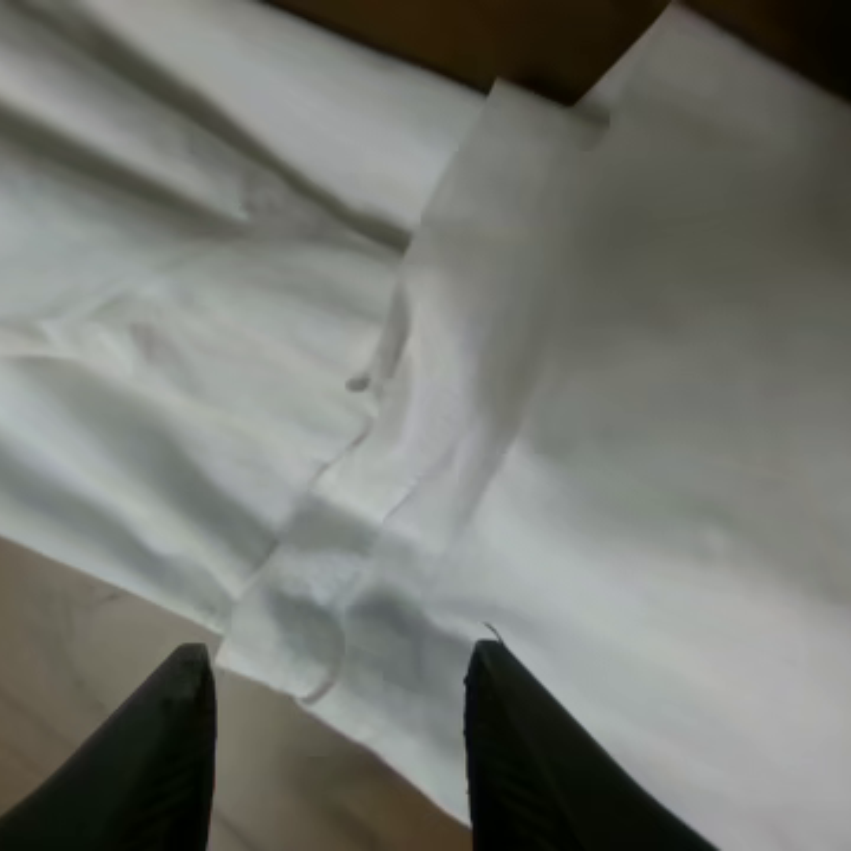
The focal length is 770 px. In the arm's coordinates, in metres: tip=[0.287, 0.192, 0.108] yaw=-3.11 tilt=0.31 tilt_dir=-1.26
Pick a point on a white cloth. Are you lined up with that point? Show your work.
White cloth: pixel (1, 232)
Spot straight below the gripper: (378, 491)
Error right in the picture ≈ -0.095 m
Error up in the picture ≈ 0.069 m
Picture right, in the arm's axes = (cos(yaw), sin(yaw)) = (cos(-3.11), sin(-3.11)) = (-1.000, -0.032)
Picture up, in the arm's axes = (-sin(yaw), cos(yaw)) = (0.032, -1.000)
Move = error right * picture right + error up * picture up = -0.095 * (-1.000, -0.032) + 0.069 * (0.032, -1.000) = (0.097, -0.066) m
New position = tip + move = (0.287, 0.192) + (0.097, -0.066) = (0.384, 0.126) m
Length of the move = sqrt(0.097^2 + (-0.066)^2) = 0.117 m
Lined up (within 0.02 m)? 0.117 >= 0.02, so no
